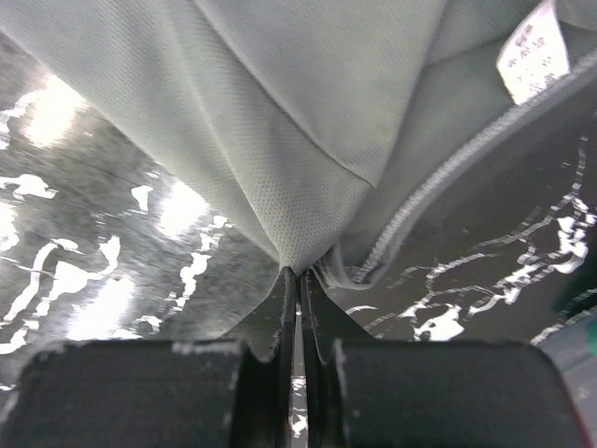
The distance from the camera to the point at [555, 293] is 0.182 metres.
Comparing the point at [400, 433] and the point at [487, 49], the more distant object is the point at [487, 49].
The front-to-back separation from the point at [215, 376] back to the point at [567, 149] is 0.116 metres.
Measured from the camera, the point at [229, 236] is 0.167 metres away.
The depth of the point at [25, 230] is 0.166 metres.
